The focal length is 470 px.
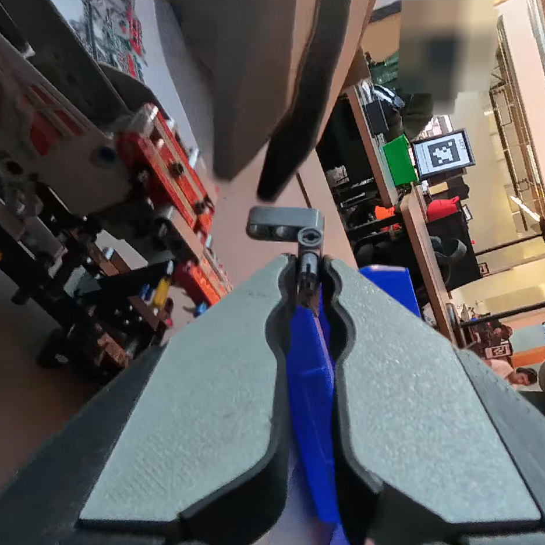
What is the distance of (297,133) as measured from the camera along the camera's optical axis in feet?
0.51

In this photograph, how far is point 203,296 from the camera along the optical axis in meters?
0.20

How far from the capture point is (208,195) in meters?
0.19

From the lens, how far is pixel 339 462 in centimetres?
7.4

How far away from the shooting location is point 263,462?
0.07 m

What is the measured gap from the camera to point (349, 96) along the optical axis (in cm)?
174.7

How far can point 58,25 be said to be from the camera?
0.507ft

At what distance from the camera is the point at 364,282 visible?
117 millimetres

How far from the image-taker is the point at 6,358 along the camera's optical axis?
0.627 ft

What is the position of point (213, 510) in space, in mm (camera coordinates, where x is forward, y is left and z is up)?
(64, 8, -34)
